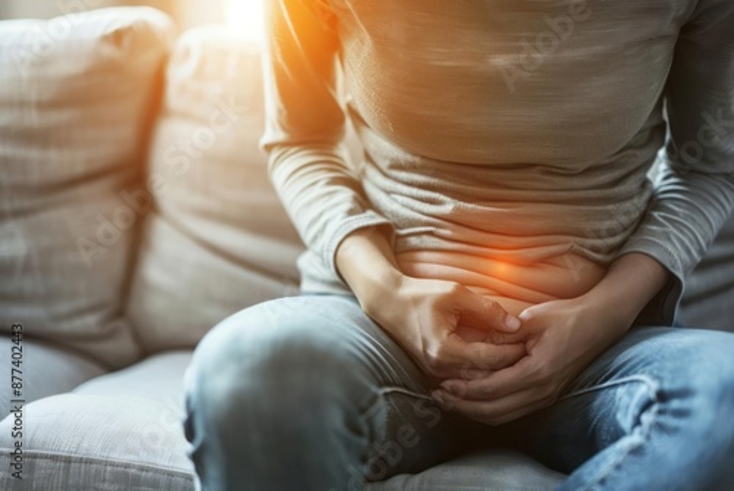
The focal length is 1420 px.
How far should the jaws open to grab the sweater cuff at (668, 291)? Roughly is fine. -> 0.1 m
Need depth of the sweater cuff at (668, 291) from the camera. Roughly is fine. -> 1.6 m
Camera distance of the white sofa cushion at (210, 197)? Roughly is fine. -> 2.1 m
